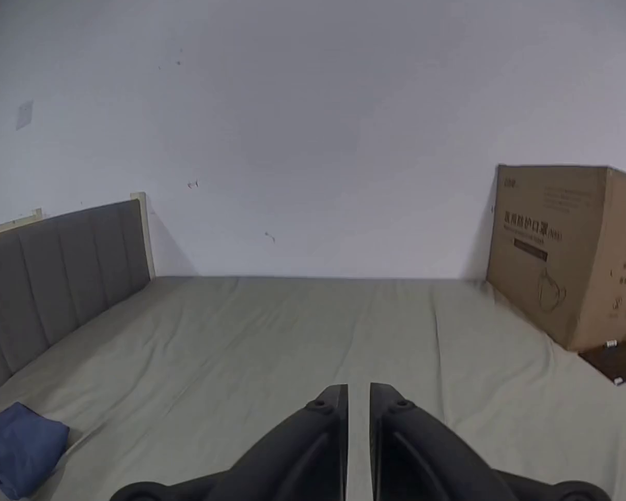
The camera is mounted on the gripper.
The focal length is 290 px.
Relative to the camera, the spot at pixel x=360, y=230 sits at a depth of 115.0 centimetres.
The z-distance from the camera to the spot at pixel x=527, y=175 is 81.3 centimetres.
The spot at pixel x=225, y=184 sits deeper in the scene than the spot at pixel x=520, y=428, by 80.3 centimetres.
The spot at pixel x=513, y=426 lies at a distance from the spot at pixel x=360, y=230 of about 88.7 centimetres.
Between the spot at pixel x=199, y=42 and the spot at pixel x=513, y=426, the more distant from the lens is the spot at pixel x=199, y=42.
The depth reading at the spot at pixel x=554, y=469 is 25.5 centimetres.
